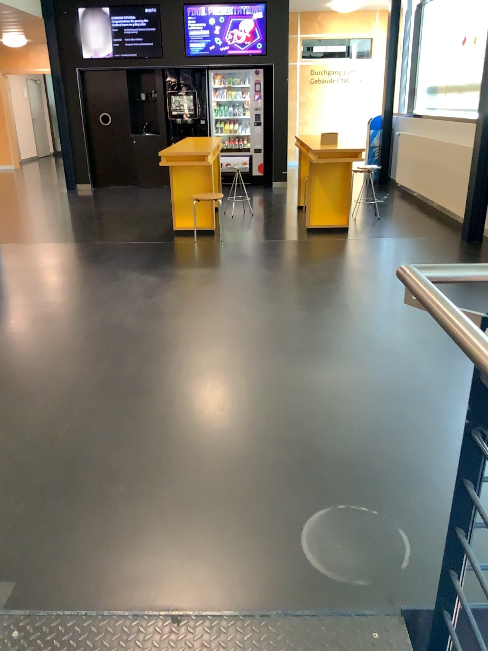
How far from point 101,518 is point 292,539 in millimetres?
657

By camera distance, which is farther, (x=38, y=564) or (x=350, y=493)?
(x=350, y=493)

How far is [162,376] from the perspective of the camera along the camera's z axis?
287 centimetres

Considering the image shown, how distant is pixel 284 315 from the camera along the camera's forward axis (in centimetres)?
367

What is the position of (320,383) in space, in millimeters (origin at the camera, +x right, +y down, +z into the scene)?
(394, 334, 2770)

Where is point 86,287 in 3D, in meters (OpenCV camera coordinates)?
(-1.24, -0.24, 4.29)

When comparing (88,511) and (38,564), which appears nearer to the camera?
(38,564)

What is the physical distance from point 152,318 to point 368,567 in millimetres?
2358

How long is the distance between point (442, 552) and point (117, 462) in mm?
1279

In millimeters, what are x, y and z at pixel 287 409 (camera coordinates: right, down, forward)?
(207, 426, 2543)

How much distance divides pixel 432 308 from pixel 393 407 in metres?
1.65

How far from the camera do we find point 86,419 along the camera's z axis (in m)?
2.48

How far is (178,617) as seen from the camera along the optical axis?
1522mm

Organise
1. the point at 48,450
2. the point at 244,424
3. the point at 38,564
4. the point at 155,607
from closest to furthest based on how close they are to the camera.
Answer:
the point at 155,607
the point at 38,564
the point at 48,450
the point at 244,424

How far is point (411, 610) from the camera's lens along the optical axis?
155 centimetres

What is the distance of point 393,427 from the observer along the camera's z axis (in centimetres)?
238

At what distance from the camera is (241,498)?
1965mm

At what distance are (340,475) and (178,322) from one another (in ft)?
5.86

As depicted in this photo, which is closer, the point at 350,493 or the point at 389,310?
the point at 350,493

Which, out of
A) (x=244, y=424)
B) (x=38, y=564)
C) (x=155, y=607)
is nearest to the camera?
(x=155, y=607)

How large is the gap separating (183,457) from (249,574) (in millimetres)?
649

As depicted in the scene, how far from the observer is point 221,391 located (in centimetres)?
271

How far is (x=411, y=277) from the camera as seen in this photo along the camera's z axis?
115 cm
